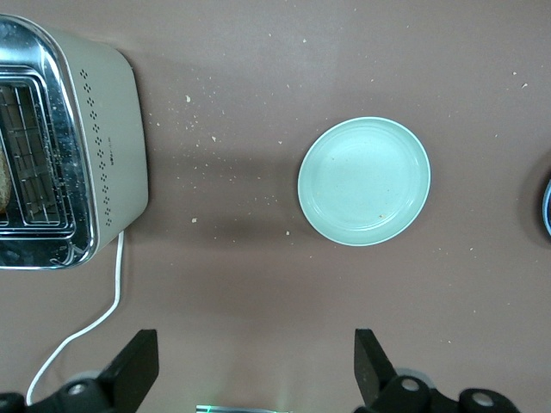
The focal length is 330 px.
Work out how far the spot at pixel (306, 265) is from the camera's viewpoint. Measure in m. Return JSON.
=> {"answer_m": 0.567}
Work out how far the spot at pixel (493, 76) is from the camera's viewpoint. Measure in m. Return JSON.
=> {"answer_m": 0.474}
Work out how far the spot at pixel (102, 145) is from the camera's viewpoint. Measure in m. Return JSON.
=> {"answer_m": 0.357}
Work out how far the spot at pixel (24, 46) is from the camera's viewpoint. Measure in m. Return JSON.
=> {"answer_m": 0.287}
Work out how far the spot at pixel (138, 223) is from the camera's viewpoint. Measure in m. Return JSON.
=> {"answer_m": 0.536}
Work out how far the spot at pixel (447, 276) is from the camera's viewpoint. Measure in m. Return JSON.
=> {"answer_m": 0.578}
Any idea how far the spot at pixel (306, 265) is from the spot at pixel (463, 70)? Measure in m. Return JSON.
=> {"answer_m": 0.376}
